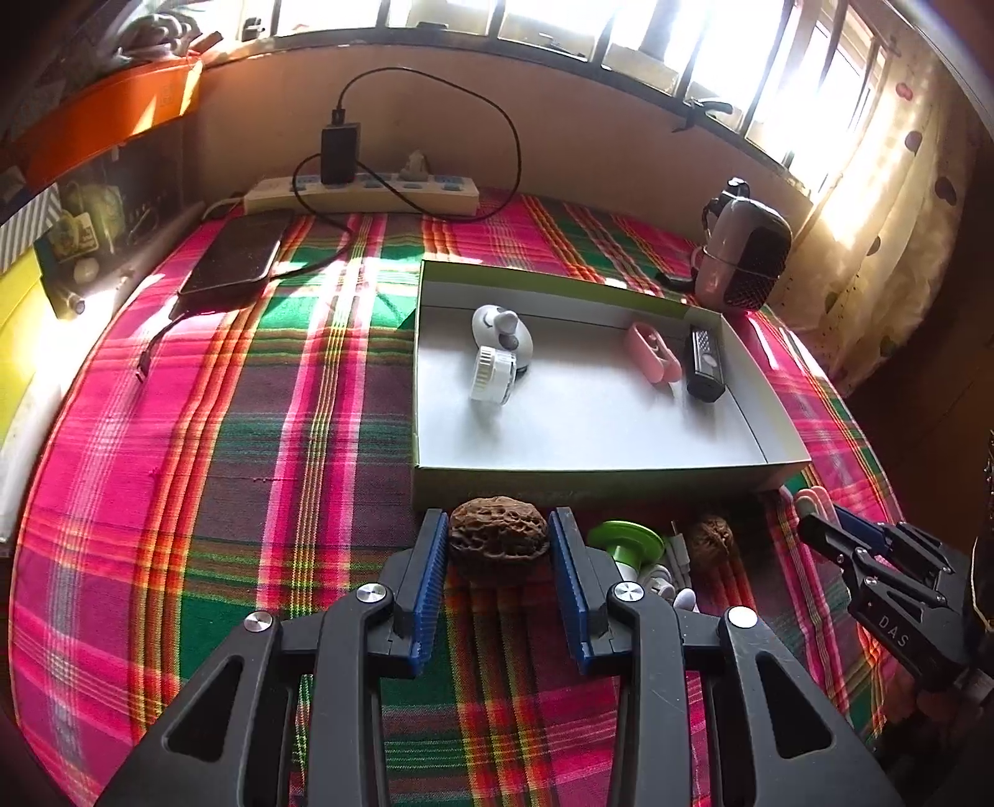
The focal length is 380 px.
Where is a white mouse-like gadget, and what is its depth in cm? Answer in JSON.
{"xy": [498, 329], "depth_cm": 20.6}
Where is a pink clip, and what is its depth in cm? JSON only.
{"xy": [647, 348], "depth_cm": 23.8}
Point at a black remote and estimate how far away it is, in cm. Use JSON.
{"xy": [702, 362], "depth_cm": 23.5}
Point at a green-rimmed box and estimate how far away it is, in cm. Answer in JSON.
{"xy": [581, 432], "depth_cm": 20.1}
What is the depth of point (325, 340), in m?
0.21
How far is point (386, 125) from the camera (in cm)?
35.3
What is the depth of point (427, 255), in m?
0.28
